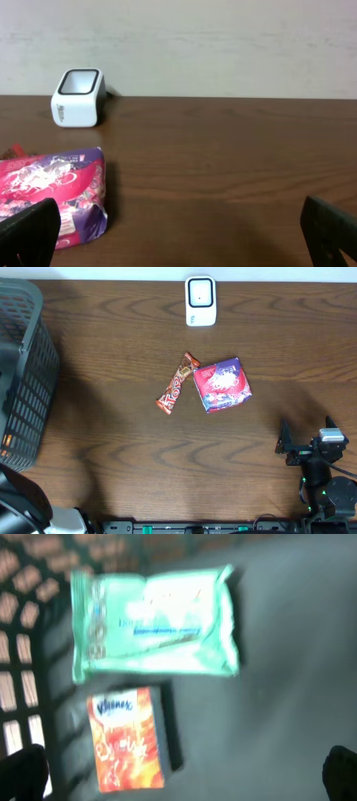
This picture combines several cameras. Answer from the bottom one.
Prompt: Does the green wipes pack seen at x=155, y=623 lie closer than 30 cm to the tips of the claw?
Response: Yes.

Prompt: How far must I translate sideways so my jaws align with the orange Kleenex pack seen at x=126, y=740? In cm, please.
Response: Left: 4.1 cm.

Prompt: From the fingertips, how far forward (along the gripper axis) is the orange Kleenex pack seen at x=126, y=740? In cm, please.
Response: 9.4 cm.

